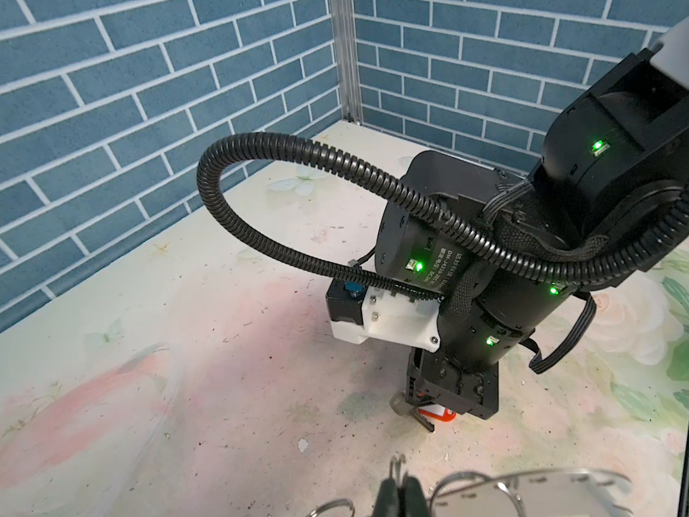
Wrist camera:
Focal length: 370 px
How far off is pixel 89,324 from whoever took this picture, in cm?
50.5
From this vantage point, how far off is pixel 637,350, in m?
0.369
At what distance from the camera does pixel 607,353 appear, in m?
0.372
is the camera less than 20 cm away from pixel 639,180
Yes.
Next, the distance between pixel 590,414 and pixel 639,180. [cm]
29.6
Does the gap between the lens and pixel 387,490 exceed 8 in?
No.
